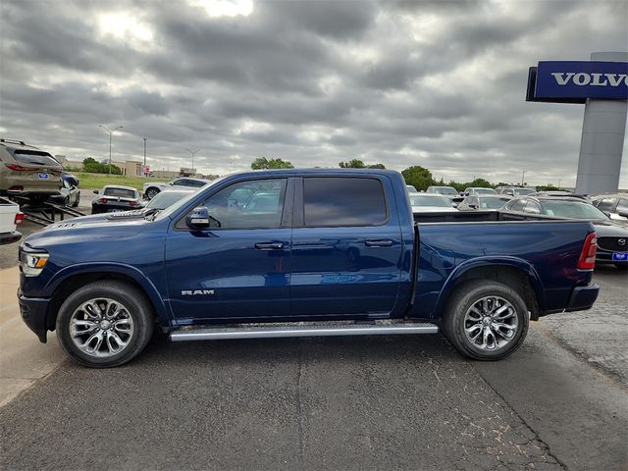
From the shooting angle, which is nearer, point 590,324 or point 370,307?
point 370,307

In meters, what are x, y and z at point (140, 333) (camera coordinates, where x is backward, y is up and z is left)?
(-3.90, -0.91, 1.61)

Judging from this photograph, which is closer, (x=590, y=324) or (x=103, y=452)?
(x=103, y=452)

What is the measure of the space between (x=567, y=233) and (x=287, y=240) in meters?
2.80

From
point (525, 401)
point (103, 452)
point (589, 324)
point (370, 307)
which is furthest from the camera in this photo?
point (589, 324)

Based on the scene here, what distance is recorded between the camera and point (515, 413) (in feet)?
10.6

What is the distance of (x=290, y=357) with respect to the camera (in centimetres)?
424

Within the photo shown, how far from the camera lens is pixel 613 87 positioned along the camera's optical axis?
25281mm

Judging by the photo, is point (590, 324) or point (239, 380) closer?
point (239, 380)

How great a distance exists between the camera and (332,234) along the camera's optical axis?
3.98 m

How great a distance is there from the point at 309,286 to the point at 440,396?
4.84 feet

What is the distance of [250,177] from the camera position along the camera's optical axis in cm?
412

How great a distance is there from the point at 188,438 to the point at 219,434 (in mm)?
204

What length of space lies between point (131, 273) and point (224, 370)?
1.23 metres

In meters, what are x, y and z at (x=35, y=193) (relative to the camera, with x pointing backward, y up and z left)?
(-12.00, 1.20, 7.97)

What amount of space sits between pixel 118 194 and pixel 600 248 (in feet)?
50.0

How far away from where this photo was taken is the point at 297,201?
4082mm

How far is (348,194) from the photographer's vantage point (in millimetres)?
4203

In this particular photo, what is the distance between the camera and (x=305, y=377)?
12.5 feet

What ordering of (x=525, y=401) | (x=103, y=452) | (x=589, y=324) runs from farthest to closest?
(x=589, y=324)
(x=525, y=401)
(x=103, y=452)

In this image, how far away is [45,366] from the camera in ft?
13.0

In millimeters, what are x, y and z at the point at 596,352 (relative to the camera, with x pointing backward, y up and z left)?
(-4555, -1276, -3069)

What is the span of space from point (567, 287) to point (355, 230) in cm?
225
